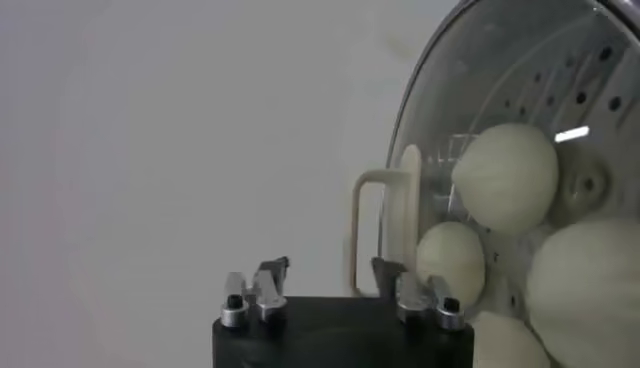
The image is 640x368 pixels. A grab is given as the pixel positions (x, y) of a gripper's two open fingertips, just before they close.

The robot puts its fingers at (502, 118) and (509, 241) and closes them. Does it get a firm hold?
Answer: Yes

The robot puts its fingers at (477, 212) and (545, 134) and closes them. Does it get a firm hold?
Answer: No

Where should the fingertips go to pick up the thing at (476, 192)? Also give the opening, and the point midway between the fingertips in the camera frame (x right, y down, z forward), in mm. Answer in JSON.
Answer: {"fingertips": [[491, 234], [522, 116]], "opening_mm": 88, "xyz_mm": [132, -5, 234]}

